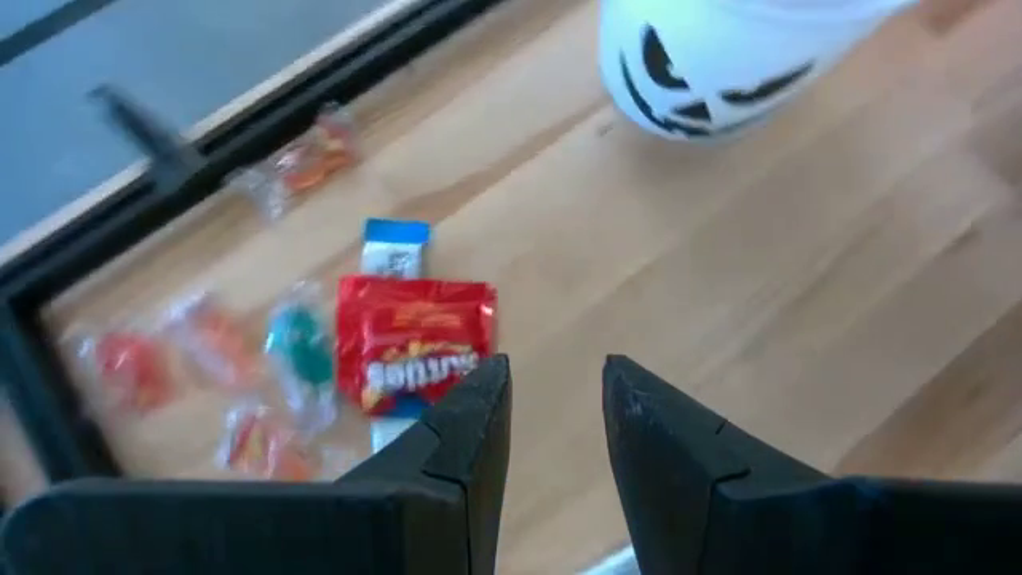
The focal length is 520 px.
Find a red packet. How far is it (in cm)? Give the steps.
Pixel: (417, 325)
Edges: (338, 343), (491, 352)
Apparent span = sqrt((491 - 338)^2 + (352 - 343)^2) = 153 px
Physical span ≈ 7.6 cm
Distance = focal length * physical span / apparent span = 520 * 7.6 / 153 = 25.8 cm
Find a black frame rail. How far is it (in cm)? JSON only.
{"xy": [182, 178], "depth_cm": 27.0}
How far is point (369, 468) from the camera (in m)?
0.061
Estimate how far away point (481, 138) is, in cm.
30.2
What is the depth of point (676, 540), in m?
0.071
